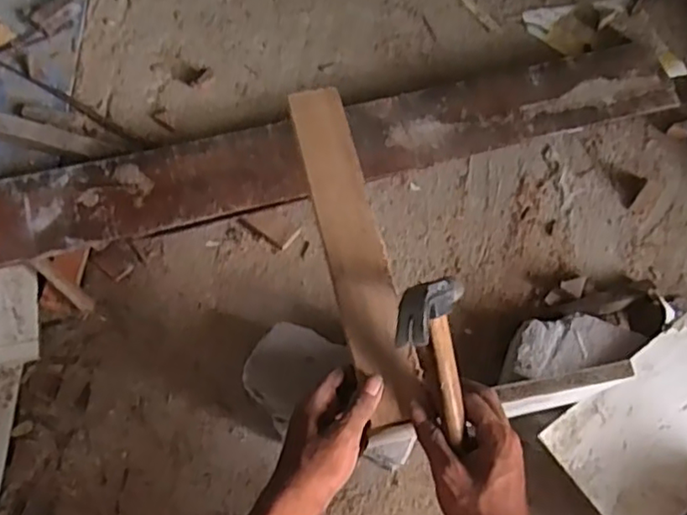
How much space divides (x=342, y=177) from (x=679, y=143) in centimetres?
59.0

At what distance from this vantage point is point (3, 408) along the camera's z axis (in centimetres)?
73.2

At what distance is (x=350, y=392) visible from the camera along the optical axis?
0.54m

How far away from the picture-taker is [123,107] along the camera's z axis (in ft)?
2.99

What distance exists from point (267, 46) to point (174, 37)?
14.0 centimetres

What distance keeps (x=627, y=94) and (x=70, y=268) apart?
801 millimetres

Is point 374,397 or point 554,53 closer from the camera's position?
point 374,397

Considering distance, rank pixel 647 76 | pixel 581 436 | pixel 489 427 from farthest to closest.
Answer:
1. pixel 647 76
2. pixel 581 436
3. pixel 489 427

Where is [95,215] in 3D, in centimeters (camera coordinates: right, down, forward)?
(-30.1, -5.1, 78.4)

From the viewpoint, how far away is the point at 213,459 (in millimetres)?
729

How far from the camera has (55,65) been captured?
93.0cm

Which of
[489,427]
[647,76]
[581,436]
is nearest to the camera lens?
[489,427]

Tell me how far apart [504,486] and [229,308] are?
43.7cm

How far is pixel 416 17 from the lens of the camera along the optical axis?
1.01 m

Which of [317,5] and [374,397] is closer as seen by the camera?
[374,397]

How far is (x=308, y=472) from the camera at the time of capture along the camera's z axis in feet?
1.55

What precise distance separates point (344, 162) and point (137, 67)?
1.580 ft

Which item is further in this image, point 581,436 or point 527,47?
point 527,47

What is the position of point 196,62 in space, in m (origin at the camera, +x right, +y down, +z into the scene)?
(-0.215, -0.287, 0.949)

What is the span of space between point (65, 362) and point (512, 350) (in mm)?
528

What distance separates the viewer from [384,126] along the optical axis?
0.86m

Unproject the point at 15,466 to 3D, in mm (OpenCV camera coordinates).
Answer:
(-360, 230, 709)

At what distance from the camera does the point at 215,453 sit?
0.73 metres
